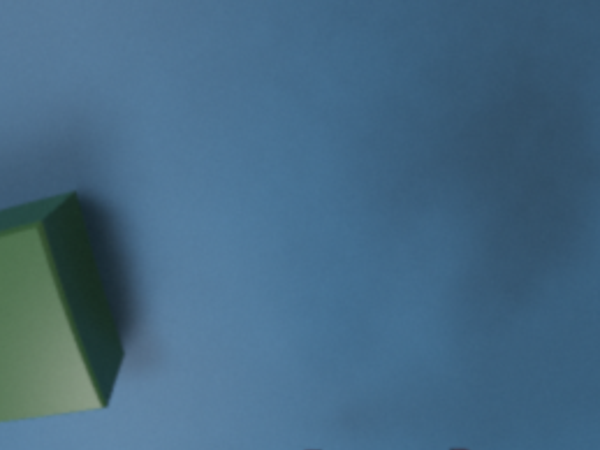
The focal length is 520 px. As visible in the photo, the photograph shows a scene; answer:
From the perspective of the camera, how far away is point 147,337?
11.8 cm

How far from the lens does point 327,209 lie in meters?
0.113

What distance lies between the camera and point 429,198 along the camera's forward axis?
115mm

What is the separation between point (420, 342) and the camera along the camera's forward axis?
0.415 feet

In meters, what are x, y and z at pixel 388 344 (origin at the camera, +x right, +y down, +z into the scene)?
(0.022, 0.030, 0.126)

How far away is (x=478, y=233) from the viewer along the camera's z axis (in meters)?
0.119

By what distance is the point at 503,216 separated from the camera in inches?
4.65

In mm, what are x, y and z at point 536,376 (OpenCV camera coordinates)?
(69, 43, 135)

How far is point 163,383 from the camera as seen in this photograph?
12.3 cm

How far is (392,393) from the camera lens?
0.429ft

